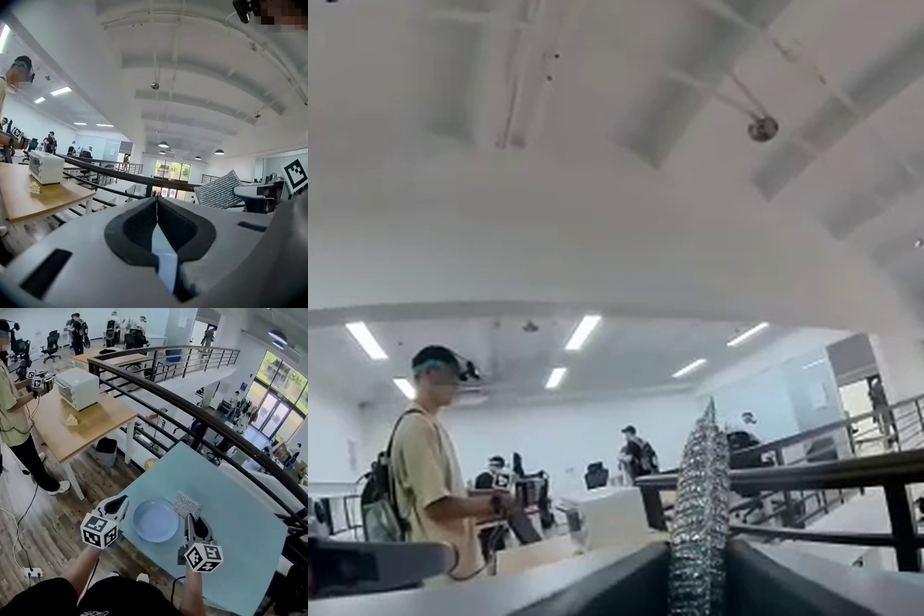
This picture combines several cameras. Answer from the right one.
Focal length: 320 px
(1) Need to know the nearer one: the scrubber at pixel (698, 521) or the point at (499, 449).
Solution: the scrubber at pixel (698, 521)
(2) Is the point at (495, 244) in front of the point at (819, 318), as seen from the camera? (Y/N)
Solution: Y
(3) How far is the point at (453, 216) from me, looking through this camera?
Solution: 2.07 metres
